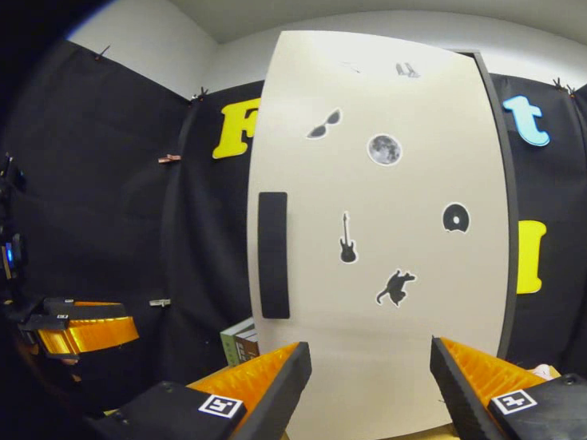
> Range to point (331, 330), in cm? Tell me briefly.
In camera coordinates, point (331, 330) has a depth of 28.5 cm.
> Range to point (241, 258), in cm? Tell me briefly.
In camera coordinates, point (241, 258) has a depth of 92.8 cm.
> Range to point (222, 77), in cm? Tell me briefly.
In camera coordinates, point (222, 77) has a depth of 123.8 cm.
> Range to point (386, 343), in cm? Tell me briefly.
In camera coordinates, point (386, 343) has a depth of 27.1 cm.
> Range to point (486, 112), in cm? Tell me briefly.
In camera coordinates, point (486, 112) has a depth of 26.9 cm.
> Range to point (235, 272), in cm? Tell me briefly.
In camera coordinates, point (235, 272) has a depth of 92.9 cm.
